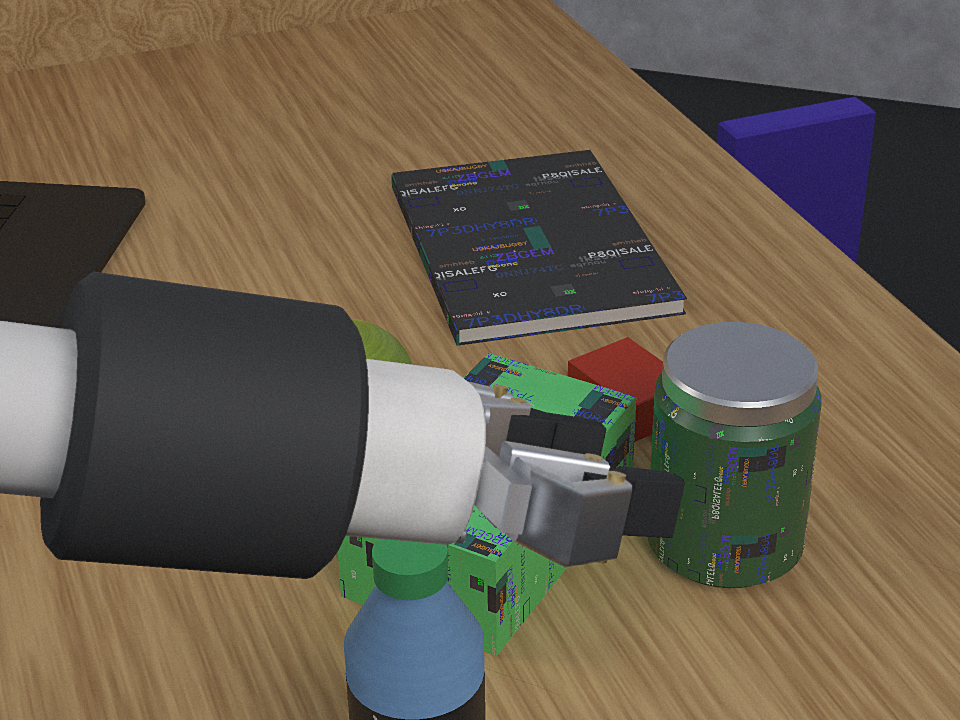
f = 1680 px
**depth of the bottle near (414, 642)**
The bottle near (414, 642) appears at a camera distance of 66.7 centimeters.

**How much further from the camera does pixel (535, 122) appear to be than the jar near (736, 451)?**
The additional distance from the camera to pixel (535, 122), beyond the jar near (736, 451), is 53.5 centimeters.

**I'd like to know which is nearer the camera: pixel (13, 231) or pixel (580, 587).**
Weighing pixel (13, 231) against pixel (580, 587) for camera distance, the nearer is pixel (580, 587).

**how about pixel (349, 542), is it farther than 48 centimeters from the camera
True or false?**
true

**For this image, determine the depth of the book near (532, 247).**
The estimated depth of the book near (532, 247) from the camera is 116.6 centimeters.

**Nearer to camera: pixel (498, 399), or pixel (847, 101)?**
Of pixel (847, 101) and pixel (498, 399), the one nearer the lens is pixel (498, 399).

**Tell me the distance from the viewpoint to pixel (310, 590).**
Pixel (310, 590) appears at a camera distance of 88.8 centimeters.

